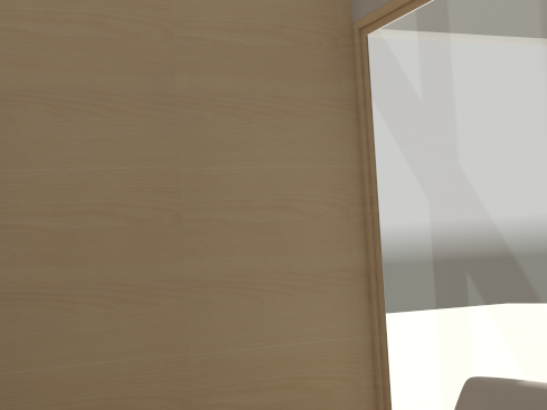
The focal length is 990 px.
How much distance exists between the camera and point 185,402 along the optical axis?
5.28 metres

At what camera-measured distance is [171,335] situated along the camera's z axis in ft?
17.3

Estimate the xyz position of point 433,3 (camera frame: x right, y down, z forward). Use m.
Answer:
(0.82, -1.03, 5.06)

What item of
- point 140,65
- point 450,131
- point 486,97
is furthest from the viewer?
point 140,65

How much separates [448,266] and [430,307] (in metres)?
0.30

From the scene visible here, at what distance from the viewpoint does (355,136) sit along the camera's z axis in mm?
5794

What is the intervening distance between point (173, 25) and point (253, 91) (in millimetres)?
562

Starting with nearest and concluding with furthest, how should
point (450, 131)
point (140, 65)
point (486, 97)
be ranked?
point (486, 97) < point (450, 131) < point (140, 65)

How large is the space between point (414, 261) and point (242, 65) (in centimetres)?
146

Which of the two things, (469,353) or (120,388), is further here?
(120,388)

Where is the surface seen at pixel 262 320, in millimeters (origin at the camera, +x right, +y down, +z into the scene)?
(-60, 635, 5483)

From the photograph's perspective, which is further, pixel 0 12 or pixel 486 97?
pixel 0 12

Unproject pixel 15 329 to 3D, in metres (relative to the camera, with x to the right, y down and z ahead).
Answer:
(-1.27, 0.61, 5.00)

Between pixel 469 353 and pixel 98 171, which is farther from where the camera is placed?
pixel 98 171

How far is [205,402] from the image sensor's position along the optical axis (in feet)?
17.5

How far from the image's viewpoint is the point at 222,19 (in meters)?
5.55

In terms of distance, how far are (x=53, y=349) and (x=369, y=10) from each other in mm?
2543

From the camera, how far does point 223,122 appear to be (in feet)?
18.0

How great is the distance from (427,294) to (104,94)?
200 cm

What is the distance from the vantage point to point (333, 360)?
562cm

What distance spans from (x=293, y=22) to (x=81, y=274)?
1869 millimetres

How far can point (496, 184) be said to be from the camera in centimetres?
458

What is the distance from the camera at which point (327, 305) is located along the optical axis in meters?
5.63
